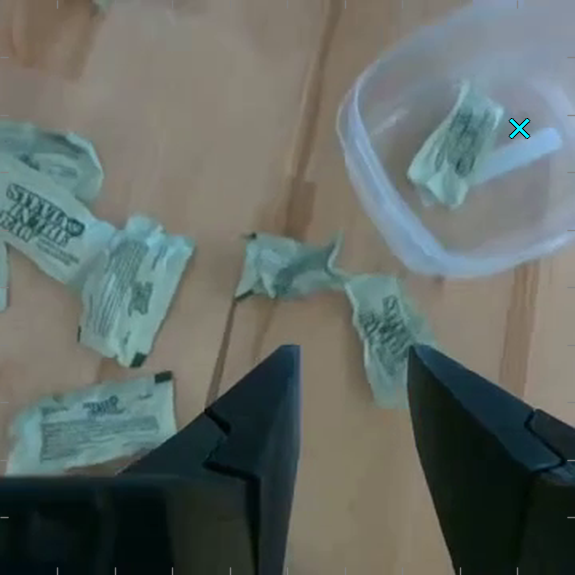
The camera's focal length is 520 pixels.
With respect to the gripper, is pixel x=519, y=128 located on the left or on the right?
Right, no doubt.
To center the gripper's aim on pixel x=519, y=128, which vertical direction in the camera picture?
Direction: up.
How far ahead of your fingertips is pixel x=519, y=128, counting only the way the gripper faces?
0.166 meters ahead.
